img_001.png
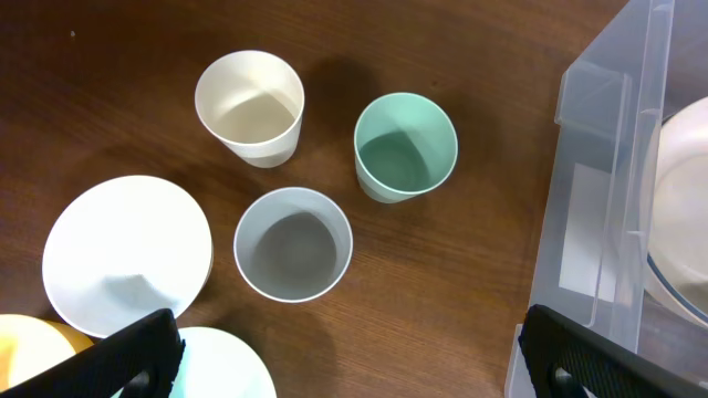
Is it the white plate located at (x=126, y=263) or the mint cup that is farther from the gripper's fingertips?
white plate
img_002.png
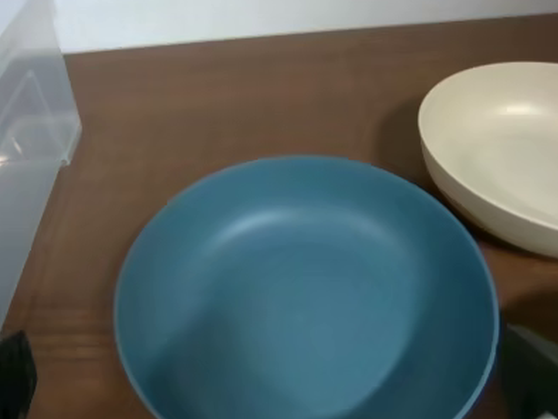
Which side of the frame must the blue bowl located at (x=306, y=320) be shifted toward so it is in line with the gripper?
left
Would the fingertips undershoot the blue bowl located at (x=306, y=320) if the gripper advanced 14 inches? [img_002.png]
No.
